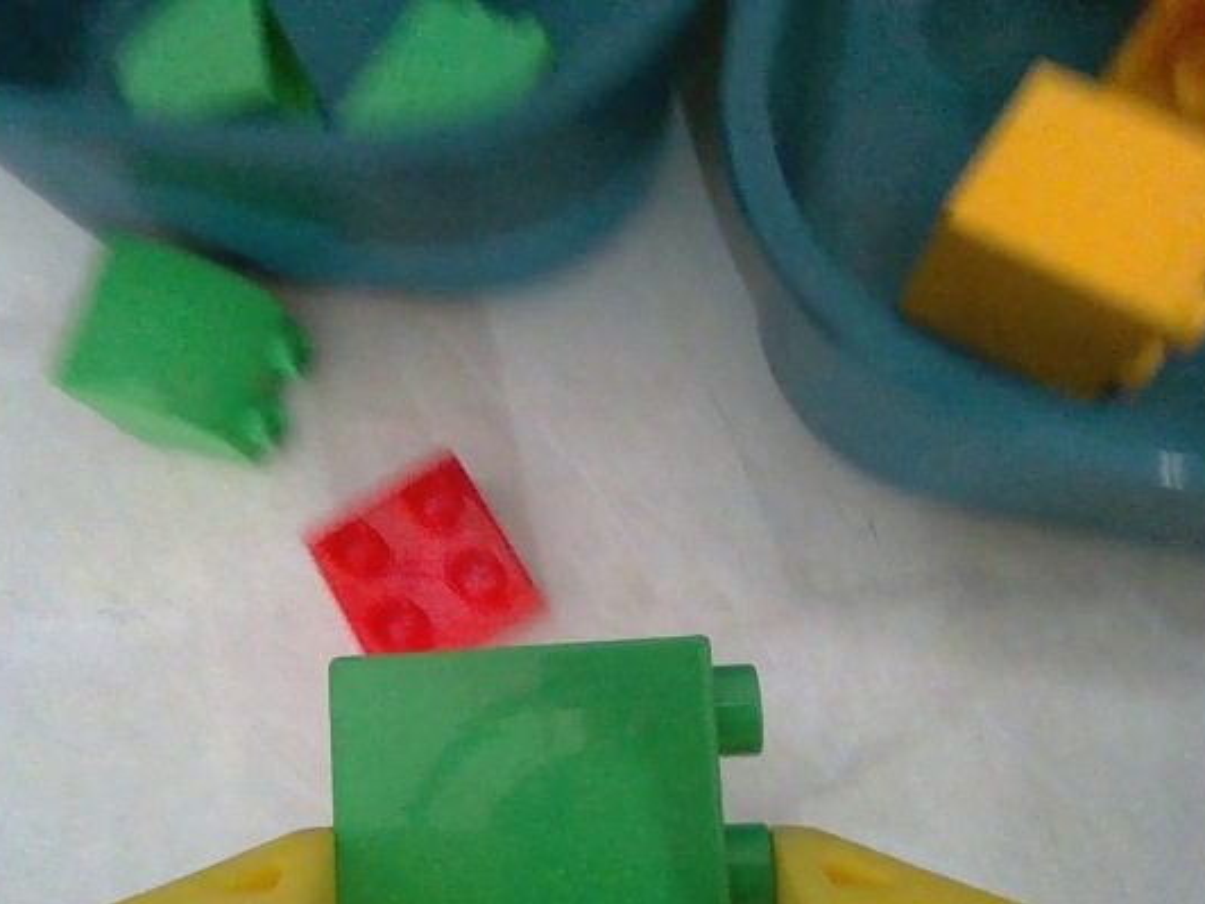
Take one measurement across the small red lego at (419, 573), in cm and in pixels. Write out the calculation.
True size ~ 3.1 cm
Edge pixels: (345, 615), (501, 528)
Size in the image = sqrt((501 - 345)**2 + (615 - 528)**2) = 179 px
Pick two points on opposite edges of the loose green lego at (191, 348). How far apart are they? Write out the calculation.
True size ~ 3.8 cm
Edge pixels: (150, 440), (228, 267)
Size in the image = sqrt((228 - 150)**2 + (440 - 267)**2) = 190 px
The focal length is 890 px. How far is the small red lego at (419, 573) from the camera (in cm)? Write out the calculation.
Depth = focal length * true size / size in the image = 890 * 3.1 / 179 = 15.4 cm
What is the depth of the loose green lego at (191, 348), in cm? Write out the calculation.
Depth = focal length * true size / size in the image = 890 * 3.8 / 190 = 17.8 cm
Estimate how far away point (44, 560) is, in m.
0.187
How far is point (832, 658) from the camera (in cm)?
16.1
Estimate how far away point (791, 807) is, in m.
0.157
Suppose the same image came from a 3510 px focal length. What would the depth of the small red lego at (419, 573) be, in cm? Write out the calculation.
Depth = focal length * true size / size in the image = 3510 * 3.1 / 179 = 60.8 cm
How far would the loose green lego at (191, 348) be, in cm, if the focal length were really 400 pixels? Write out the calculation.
Depth = focal length * true size / size in the image = 400 * 3.8 / 190 = 8.0 cm
